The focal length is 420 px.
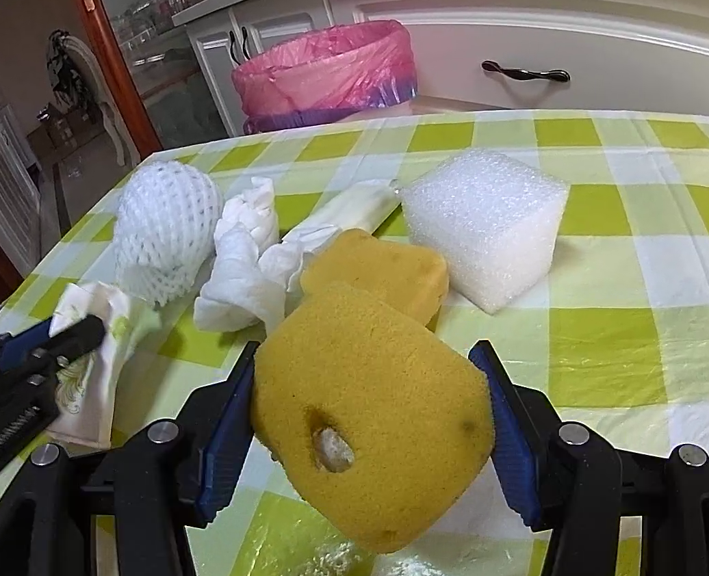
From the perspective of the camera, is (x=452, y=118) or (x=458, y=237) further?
(x=452, y=118)

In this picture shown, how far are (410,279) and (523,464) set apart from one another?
5.00 inches

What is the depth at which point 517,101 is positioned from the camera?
499 mm

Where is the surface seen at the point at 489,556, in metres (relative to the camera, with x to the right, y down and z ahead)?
(0.048, 0.099, 0.126)

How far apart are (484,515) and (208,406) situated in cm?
11.1

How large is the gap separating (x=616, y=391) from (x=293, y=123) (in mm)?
438

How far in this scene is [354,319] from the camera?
4.39 inches

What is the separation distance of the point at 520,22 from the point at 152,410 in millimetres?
544

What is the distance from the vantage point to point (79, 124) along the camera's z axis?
13.766 ft

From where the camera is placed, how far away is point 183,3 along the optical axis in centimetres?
118.5

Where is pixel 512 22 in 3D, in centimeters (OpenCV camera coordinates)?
(19.7, -32.6, 42.1)

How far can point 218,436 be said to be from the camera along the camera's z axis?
81 millimetres

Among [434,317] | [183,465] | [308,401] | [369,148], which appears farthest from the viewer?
[369,148]

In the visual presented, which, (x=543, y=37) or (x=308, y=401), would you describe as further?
(x=543, y=37)

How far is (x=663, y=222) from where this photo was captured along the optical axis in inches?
8.28

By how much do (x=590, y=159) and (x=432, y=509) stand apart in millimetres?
289

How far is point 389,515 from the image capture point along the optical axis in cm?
8.4

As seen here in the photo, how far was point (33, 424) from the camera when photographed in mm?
125

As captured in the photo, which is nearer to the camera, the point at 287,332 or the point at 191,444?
the point at 191,444

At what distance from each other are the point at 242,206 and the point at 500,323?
6.85 inches

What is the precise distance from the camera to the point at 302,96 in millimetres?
442

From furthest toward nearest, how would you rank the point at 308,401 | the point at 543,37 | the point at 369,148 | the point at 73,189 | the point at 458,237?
the point at 73,189
the point at 543,37
the point at 369,148
the point at 458,237
the point at 308,401

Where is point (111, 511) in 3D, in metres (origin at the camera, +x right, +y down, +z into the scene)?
(-0.049, 0.046, 0.067)
